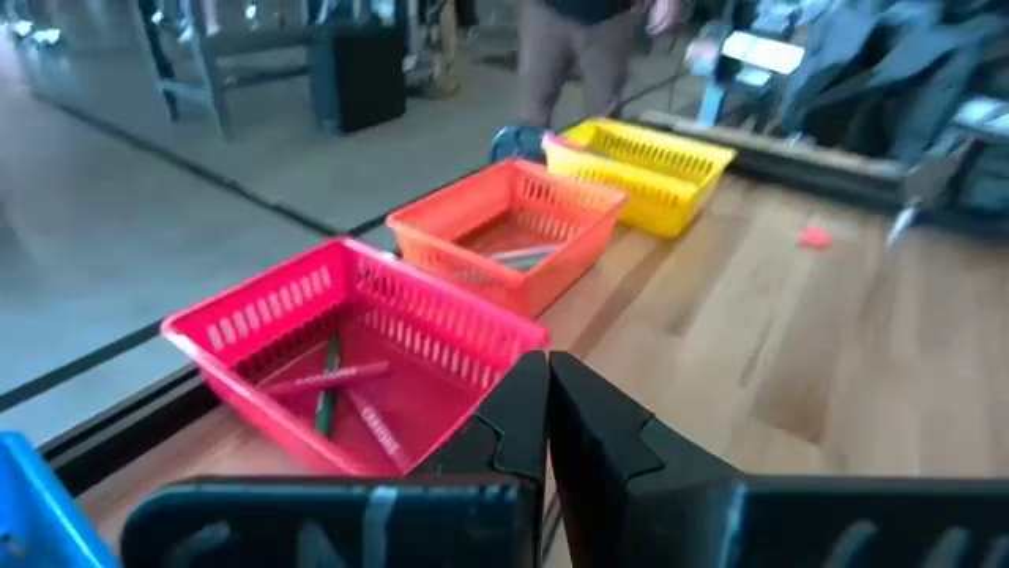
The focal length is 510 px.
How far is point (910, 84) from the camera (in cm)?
27.5
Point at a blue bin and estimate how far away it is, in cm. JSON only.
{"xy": [54, 541], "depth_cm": 17.4}
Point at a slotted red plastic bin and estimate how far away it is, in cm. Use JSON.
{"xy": [344, 292], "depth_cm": 32.2}
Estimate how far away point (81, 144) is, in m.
2.888
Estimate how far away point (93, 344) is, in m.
1.528
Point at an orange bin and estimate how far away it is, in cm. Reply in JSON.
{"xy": [513, 207], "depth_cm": 45.2}
